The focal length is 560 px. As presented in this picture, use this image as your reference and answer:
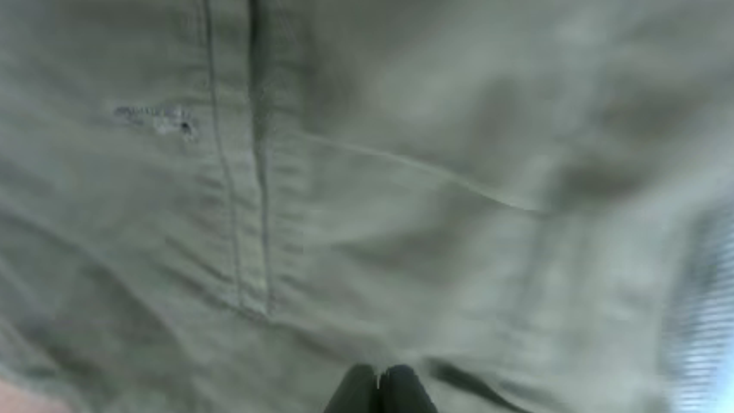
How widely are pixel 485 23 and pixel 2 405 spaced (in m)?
0.39

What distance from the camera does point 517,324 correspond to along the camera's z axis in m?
0.17

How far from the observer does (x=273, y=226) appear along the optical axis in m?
0.19

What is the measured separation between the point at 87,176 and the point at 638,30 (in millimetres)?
200

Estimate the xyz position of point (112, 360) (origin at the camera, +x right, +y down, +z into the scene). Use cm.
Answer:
(-12.4, 7.5, 27.8)

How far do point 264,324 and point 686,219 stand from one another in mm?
150

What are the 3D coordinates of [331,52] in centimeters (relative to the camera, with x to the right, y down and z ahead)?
(-1.0, -4.2, 15.2)

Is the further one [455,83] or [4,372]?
[4,372]

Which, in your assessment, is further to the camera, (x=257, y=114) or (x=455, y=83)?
(x=257, y=114)

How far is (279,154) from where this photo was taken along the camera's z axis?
6.91 inches

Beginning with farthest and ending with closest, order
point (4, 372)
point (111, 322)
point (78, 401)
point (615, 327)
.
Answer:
point (4, 372) → point (78, 401) → point (111, 322) → point (615, 327)

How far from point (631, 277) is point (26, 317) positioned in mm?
292

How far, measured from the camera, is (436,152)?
0.500 ft

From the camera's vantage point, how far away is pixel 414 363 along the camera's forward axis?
0.631ft

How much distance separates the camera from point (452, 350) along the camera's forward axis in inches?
7.18

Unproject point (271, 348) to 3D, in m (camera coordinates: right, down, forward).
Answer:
(-0.037, 0.055, 0.221)

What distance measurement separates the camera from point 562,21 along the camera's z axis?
0.406 ft

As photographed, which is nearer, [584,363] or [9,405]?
[584,363]

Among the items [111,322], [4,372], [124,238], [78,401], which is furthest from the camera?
[4,372]

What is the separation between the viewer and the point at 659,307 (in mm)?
145

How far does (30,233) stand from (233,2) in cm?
16.8

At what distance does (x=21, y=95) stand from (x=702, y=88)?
9.02 inches

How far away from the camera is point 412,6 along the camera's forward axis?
0.14 metres
